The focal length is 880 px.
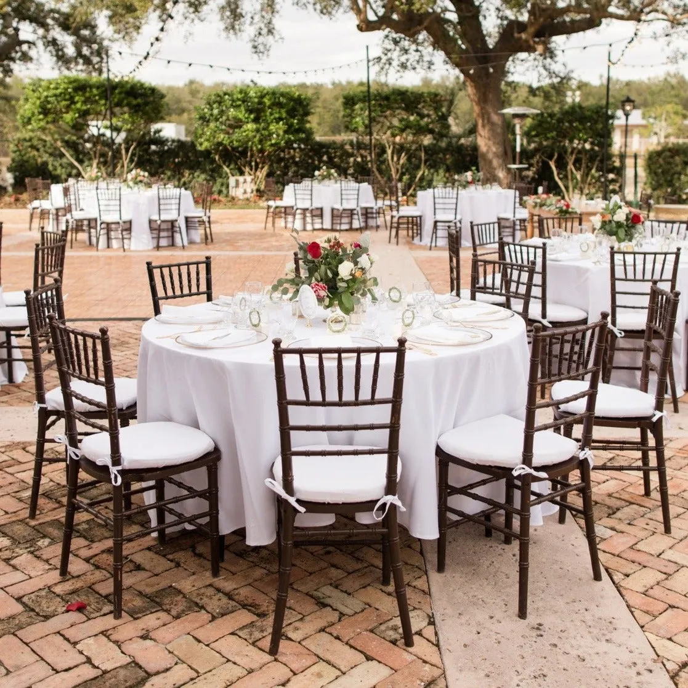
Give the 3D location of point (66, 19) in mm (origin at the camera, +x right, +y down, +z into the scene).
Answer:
(-6919, -8085, 21953)

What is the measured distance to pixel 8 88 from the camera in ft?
78.0

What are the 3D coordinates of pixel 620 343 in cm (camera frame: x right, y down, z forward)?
(186, 0, 593)

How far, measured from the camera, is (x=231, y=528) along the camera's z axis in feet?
11.4

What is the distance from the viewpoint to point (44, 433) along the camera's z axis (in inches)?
159

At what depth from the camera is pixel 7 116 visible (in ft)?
120

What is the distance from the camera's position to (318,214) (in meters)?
15.6

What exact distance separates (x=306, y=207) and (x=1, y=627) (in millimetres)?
12707

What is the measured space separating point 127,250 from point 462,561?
10890mm

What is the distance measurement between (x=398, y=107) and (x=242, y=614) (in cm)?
1876

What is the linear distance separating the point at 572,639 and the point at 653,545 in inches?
35.4

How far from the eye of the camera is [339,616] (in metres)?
3.11

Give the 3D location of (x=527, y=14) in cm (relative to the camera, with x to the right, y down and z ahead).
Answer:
(369, -662, 1772)

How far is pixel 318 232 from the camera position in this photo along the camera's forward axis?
52.2ft

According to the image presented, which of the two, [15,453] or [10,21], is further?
[10,21]

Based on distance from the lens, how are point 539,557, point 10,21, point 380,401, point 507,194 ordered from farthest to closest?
point 10,21 > point 507,194 > point 539,557 > point 380,401

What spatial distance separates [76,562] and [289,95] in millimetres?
18888

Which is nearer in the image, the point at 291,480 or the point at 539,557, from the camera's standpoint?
the point at 291,480

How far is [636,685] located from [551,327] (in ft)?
11.6

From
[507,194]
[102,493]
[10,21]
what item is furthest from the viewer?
[10,21]

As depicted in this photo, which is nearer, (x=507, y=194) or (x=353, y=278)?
(x=353, y=278)

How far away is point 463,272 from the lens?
10.6 meters

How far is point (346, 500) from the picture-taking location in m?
2.90
